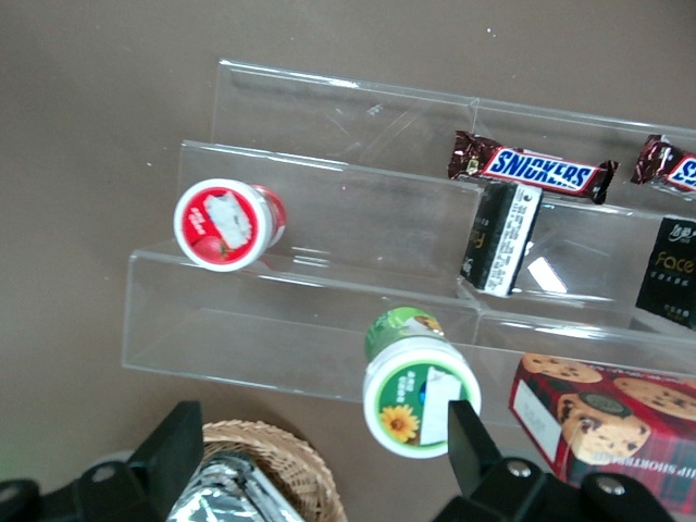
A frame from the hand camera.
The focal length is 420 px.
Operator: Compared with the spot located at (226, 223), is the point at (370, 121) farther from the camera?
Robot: Yes
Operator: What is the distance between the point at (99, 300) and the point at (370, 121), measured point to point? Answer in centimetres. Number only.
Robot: 32.7
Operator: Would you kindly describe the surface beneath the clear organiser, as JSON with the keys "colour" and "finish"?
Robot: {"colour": "greyish brown", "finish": "smooth"}
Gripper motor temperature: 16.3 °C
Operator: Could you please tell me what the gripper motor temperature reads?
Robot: The gripper motor temperature reads 16.3 °C.
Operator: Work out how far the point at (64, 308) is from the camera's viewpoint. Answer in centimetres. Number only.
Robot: 42.7
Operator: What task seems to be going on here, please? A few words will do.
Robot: Sorting or stocking packaged goods
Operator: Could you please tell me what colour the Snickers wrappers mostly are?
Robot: The Snickers wrappers are mostly dark brown.
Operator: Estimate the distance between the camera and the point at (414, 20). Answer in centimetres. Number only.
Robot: 38.6
